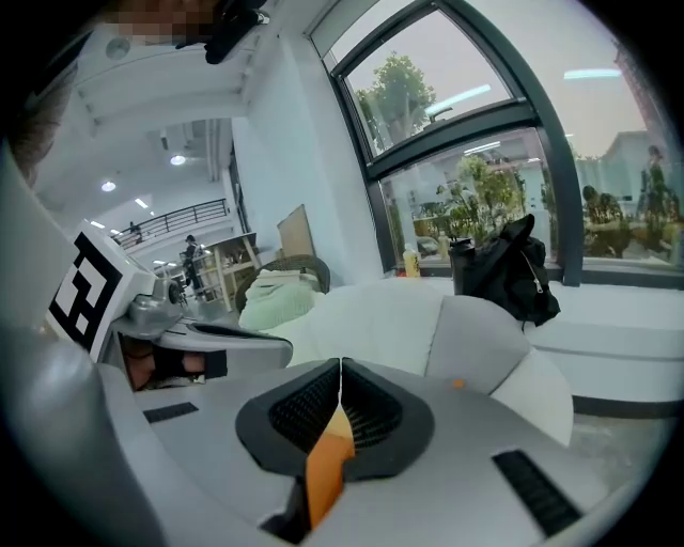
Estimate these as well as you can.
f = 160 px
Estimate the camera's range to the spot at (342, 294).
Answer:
57.4 cm.
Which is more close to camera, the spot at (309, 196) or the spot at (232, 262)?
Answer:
The spot at (309, 196).
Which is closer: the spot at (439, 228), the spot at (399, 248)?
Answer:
The spot at (439, 228).
